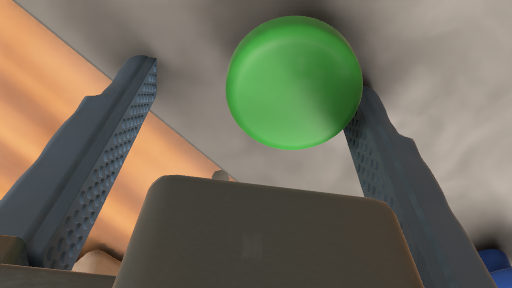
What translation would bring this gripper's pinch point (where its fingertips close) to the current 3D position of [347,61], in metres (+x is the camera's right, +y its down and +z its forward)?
(0.029, -0.003, -0.045)

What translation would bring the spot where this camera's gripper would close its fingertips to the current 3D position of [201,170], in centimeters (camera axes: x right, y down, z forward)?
(-2.5, 3.5, 3.3)

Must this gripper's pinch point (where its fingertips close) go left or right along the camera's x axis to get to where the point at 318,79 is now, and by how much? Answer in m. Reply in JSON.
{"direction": "right", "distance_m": 0.021}

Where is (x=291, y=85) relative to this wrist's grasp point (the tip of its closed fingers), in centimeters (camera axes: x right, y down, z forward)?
(1.2, 0.4, -4.1)

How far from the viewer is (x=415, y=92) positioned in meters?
0.167

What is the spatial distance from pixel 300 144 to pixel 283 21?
0.041 m

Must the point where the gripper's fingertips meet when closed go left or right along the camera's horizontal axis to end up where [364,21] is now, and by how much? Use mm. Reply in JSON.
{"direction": "right", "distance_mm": 42}

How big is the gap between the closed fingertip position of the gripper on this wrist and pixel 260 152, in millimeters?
31

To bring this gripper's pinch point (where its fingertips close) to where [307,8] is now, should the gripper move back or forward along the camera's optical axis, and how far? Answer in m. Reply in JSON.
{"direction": "back", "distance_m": 0.018}

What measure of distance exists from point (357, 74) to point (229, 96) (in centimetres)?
4.0

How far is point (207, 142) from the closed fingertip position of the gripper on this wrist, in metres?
0.033

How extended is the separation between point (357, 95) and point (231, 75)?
0.131ft

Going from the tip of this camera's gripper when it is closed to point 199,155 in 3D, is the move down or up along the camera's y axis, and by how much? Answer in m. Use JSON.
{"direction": "down", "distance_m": 0.028}

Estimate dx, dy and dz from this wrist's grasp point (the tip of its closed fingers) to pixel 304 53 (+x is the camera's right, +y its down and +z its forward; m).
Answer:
(0.016, -0.005, -0.046)

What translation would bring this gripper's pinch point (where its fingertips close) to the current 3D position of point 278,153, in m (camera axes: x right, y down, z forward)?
(0.012, 0.026, 0.017)

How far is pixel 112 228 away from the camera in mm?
223

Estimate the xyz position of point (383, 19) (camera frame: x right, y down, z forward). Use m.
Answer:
(0.047, -0.046, 0.151)

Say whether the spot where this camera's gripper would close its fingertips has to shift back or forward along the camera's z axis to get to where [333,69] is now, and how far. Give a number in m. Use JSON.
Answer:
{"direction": "back", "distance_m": 0.044}

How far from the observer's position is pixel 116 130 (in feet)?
0.381

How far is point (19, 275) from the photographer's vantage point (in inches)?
2.37
